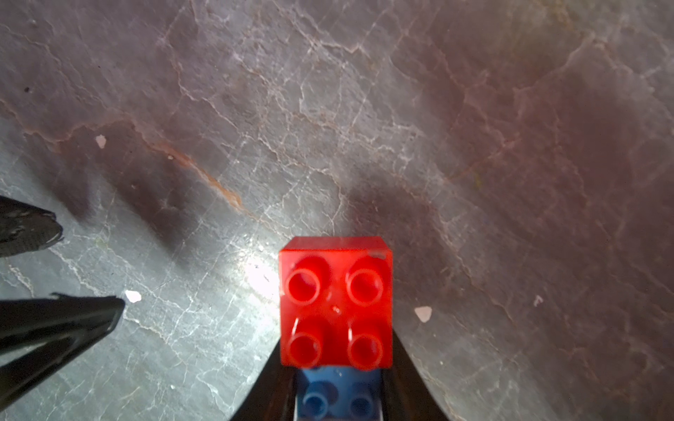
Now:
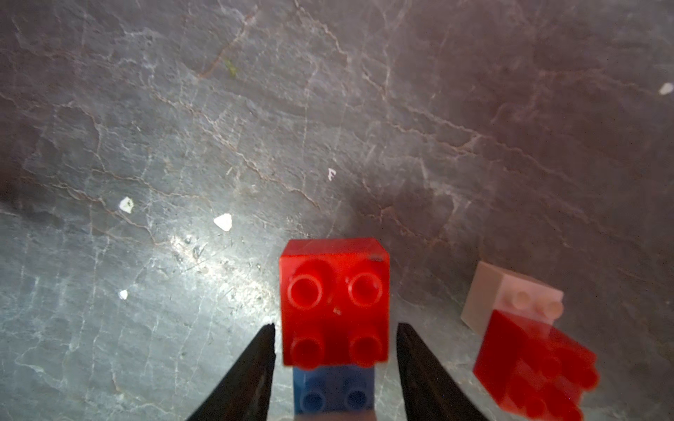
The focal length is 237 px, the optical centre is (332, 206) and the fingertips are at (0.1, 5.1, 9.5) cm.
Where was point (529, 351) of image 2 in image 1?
out of view
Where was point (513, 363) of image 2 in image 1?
out of view
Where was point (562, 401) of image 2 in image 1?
out of view
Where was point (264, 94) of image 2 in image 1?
[499, 212]
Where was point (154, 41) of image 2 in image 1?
[416, 138]
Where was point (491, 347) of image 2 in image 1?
out of view
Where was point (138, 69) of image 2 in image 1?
[394, 158]
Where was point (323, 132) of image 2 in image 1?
[542, 261]
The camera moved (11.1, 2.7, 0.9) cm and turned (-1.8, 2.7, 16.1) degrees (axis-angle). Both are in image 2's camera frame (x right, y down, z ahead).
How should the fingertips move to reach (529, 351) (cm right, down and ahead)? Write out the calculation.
Match in image 1: out of view, so can't triangulate
Depth ≈ 9.4 cm
Right of the camera ≈ 7.9 cm
Down from the camera ≈ 5.4 cm
Offset = (right, down, depth) - fingertips = (7.9, 5.4, 9.4) - (0.1, 5.1, 9.5) = (7.8, 0.3, -0.1) cm
Between the fingers? no
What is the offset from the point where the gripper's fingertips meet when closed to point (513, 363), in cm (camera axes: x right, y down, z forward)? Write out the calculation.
Match in image 1: out of view, so can't triangulate
Depth ≈ 9.8 cm
Right of the camera ≈ 7.5 cm
Down from the camera ≈ 6.1 cm
Offset = (right, down, depth) - fingertips = (7.5, 6.1, 9.8) - (0.1, 5.1, 9.5) = (7.4, 1.0, 0.3) cm
Between the fingers? no
